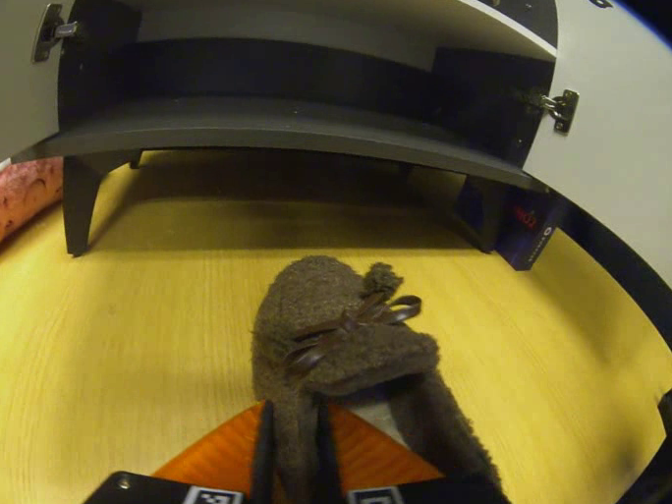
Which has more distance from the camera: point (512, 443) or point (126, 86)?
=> point (126, 86)
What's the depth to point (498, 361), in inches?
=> 9.0
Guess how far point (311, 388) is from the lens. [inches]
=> 4.8
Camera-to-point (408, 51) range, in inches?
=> 16.0
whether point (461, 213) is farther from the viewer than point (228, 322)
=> yes
